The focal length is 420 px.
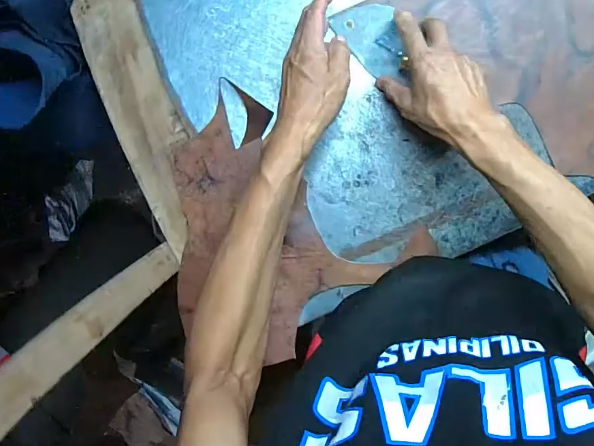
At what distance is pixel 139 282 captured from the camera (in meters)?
0.426

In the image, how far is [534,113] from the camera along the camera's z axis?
42.4 cm

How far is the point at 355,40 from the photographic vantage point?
0.437 metres

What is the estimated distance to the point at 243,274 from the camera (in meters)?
0.344

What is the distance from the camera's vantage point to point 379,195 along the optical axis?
0.469m

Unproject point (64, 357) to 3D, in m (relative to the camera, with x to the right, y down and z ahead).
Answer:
(-0.189, 0.102, 0.285)

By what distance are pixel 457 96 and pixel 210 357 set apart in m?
0.312

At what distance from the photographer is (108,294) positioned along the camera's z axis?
38.2 centimetres

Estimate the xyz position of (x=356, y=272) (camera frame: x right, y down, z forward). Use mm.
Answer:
(68, 57, 478)

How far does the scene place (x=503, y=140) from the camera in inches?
13.01

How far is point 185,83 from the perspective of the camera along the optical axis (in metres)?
0.466

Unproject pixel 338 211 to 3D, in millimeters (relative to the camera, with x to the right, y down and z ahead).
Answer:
(47, -14, 478)

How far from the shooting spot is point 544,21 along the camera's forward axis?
40.3cm
